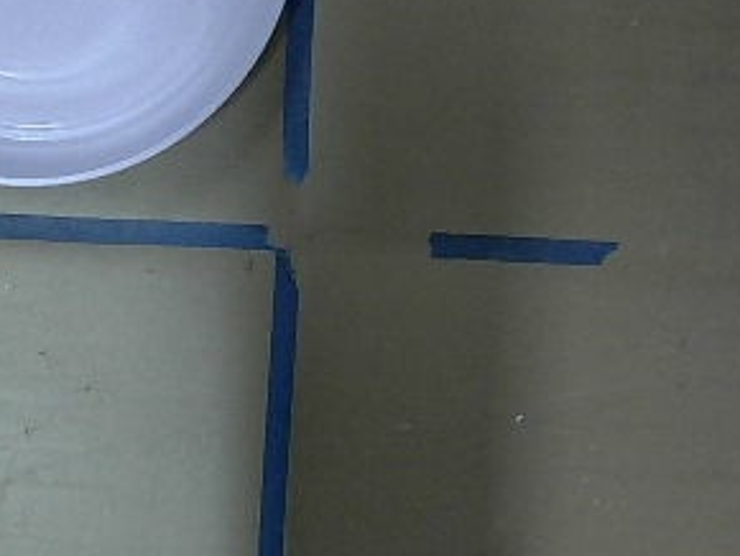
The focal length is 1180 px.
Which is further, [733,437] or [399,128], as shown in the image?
[733,437]

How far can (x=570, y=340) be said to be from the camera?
0.487m

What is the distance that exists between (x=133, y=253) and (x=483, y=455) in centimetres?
16.3

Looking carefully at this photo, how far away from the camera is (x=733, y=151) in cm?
48.2

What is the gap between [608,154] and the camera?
476 mm

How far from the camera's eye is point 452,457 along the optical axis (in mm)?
489

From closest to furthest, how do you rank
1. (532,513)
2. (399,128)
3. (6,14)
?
(6,14) → (399,128) → (532,513)

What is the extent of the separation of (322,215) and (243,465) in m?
0.107

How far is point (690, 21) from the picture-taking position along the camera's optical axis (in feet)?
1.546

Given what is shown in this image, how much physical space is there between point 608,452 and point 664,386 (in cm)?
3.5

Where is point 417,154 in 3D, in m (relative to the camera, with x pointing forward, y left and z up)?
(0.467, -0.018, 0.049)

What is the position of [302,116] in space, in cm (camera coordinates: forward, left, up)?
(45.9, 2.6, 6.3)

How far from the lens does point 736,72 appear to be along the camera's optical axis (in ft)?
1.564

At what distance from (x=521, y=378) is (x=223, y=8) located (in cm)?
18.9

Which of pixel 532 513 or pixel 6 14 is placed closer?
pixel 6 14

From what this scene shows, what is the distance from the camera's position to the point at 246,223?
464 millimetres

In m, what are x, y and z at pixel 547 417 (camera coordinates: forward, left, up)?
(0.491, -0.071, -0.056)

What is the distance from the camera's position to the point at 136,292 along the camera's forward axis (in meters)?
0.463

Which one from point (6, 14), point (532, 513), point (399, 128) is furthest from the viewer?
point (532, 513)

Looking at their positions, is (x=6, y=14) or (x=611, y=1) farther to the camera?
(x=611, y=1)

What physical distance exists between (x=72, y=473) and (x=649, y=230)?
9.86 inches

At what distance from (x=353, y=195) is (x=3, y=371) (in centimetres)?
15.7

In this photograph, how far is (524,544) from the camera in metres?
0.499
